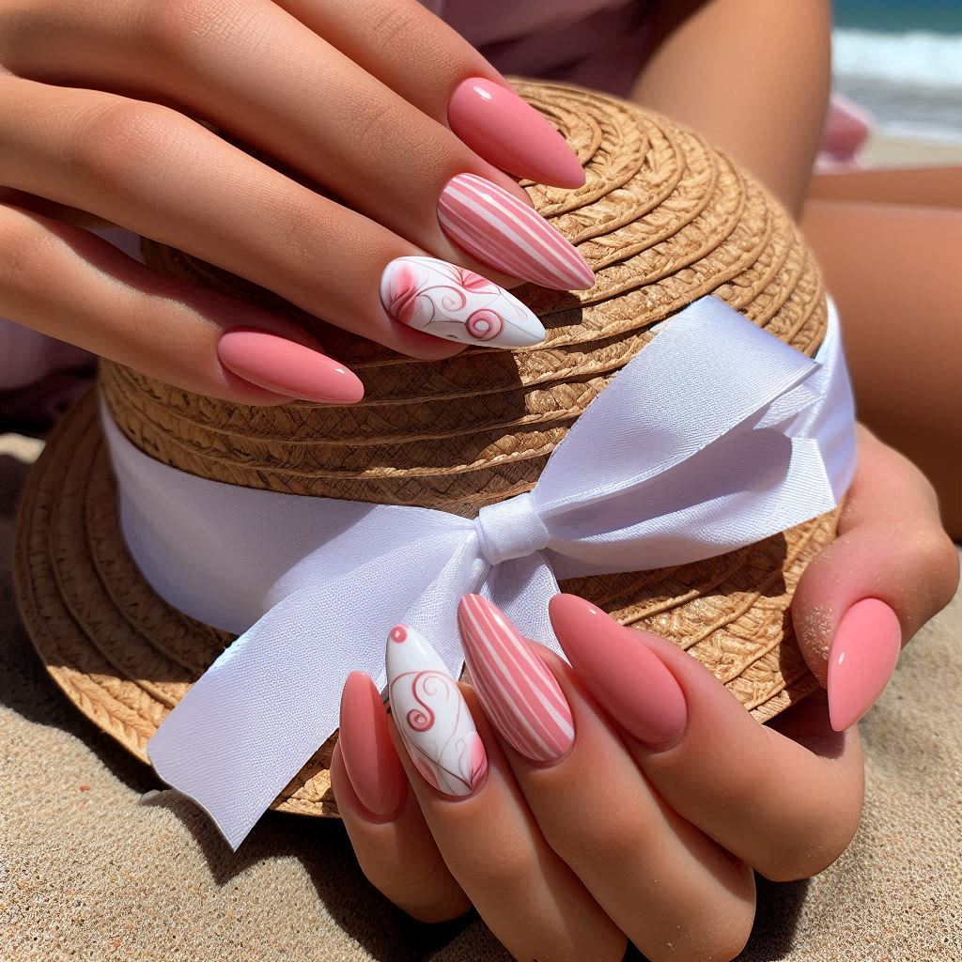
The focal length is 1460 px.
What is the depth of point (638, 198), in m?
0.243
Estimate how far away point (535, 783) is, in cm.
21.2
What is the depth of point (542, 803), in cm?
21.2
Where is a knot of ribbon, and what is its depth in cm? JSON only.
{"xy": [380, 568], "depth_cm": 23.4}
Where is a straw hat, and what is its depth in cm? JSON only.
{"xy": [448, 435], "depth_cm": 23.0}
